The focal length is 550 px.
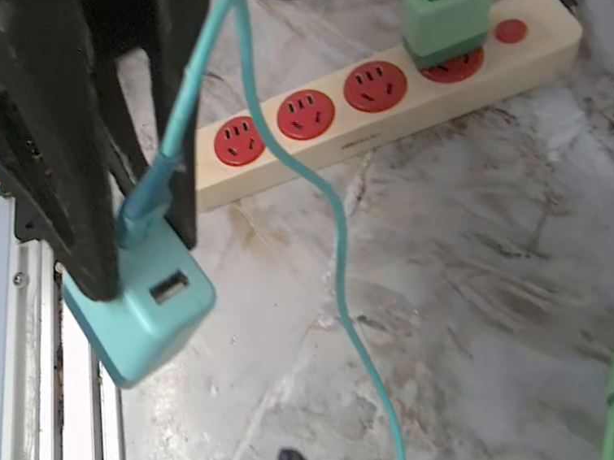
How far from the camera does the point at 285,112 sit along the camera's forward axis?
372 millimetres

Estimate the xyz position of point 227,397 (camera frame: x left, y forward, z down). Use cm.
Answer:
(5.0, 34.0, 9.3)

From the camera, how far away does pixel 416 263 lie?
0.36m

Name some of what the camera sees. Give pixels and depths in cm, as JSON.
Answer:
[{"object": "green adapter", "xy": [446, 14], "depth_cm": 33.5}, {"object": "cream power strip", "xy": [367, 100], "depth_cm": 36.8}, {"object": "teal adapter", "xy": [148, 319], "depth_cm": 14.1}]

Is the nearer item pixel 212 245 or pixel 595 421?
pixel 595 421

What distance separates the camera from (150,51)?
0.14 metres

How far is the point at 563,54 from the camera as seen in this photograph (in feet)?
1.22

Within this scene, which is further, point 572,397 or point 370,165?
point 370,165

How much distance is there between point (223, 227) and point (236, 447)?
0.13 metres

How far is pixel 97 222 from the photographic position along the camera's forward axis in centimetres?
12.8

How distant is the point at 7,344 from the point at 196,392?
0.15 meters

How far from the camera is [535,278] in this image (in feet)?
1.14

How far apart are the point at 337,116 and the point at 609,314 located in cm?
16.3

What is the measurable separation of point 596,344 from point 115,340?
26.2 cm

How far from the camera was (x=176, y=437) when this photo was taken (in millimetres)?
334

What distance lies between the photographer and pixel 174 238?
155mm

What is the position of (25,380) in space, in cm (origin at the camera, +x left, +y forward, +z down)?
(19.4, 35.4, 10.1)

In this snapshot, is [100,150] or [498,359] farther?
[498,359]
